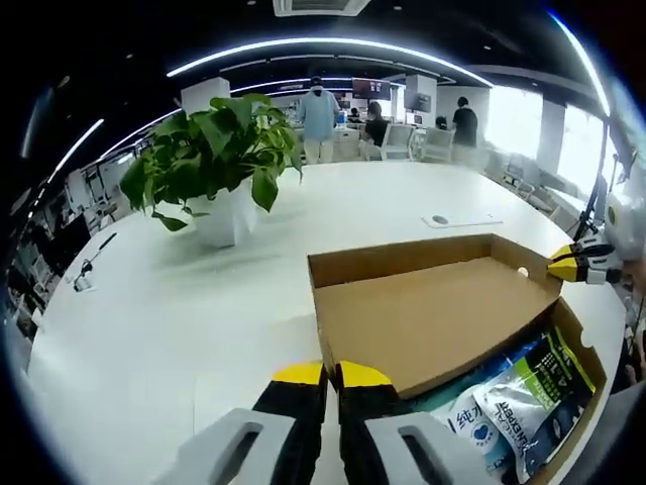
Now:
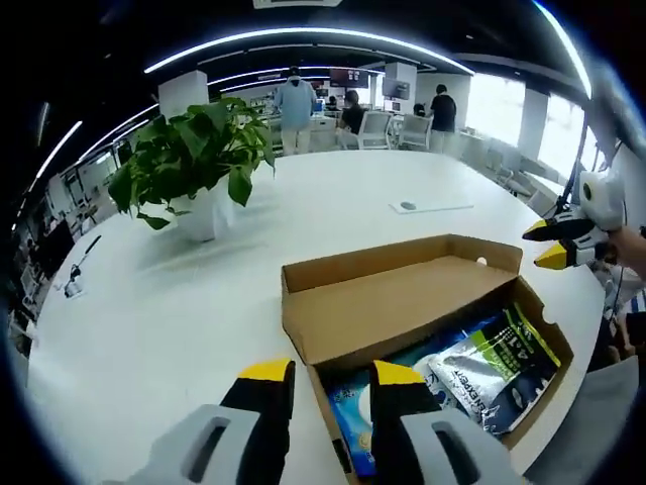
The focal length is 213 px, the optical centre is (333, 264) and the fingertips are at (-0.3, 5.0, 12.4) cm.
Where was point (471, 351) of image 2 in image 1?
[516, 380]
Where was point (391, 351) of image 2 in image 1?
[436, 383]
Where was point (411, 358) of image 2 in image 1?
[455, 389]
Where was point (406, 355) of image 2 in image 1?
[450, 386]
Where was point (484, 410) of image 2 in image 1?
[525, 443]
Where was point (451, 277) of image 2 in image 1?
[493, 286]
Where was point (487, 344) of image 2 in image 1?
[530, 372]
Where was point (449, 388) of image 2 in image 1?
[493, 422]
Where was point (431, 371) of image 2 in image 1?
[476, 404]
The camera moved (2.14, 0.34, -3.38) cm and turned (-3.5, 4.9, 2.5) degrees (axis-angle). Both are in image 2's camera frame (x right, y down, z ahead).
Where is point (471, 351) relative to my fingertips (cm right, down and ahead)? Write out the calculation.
Same point in image 1: (516, 380)
Lens distortion: too large to triangulate
Depth by eye: about 18.1 cm
Right of the camera: about 15.0 cm
Down from the camera: about 9.4 cm
From the fingertips = (right, down, depth) - fingertips = (15.0, 9.4, 18.1) - (-0.3, 5.0, 12.4) = (15.3, 4.4, 5.7) cm
Would closing now pinch that exact spot? no
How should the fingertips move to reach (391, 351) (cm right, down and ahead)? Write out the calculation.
Same point in image 1: (436, 383)
Lens distortion: too large to triangulate
Depth by eye: about 18.4 cm
Right of the camera: about 5.5 cm
Down from the camera: about 8.2 cm
From the fingertips = (right, down, depth) - fingertips = (5.5, 8.2, 18.4) - (-0.3, 5.0, 12.4) = (5.8, 3.2, 6.0) cm
Would closing now pinch that exact spot? no
